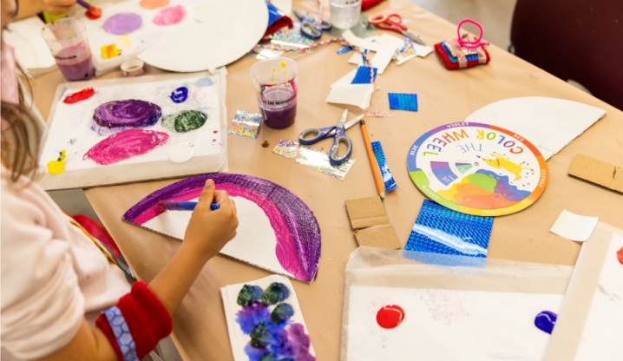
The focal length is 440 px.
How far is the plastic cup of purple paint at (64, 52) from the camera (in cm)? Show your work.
Opposite edges: (59, 19), (77, 80)
Physical span across the line of sight ≈ 14.9 cm
Span in pixels = √((77 − 59)² + (80 − 19)²) = 64 px
Distance = focal length × physical span / span in pixels = 440 × 14.9 / 64 = 102.4 cm
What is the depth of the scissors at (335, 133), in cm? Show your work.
Opposite edges: (347, 109), (329, 162)
Physical span across the line of sight ≈ 11.2 cm
Span in pixels = √((347 − 329)² + (162 − 109)²) = 56 px
Distance = focal length × physical span / span in pixels = 440 × 11.2 / 56 = 88.0 cm
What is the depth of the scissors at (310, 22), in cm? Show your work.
Opposite edges: (293, 10), (331, 26)
Physical span across the line of sight ≈ 10.8 cm
Span in pixels = √((331 − 293)² + (26 − 10)²) = 41 px
Distance = focal length × physical span / span in pixels = 440 × 10.8 / 41 = 115.9 cm
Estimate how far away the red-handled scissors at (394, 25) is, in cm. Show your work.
Opposite edges: (368, 20), (424, 43)
Physical span across the line of sight ≈ 16.1 cm
Span in pixels = √((424 − 368)² + (43 − 20)²) = 61 px
Distance = focal length × physical span / span in pixels = 440 × 16.1 / 61 = 116.1 cm
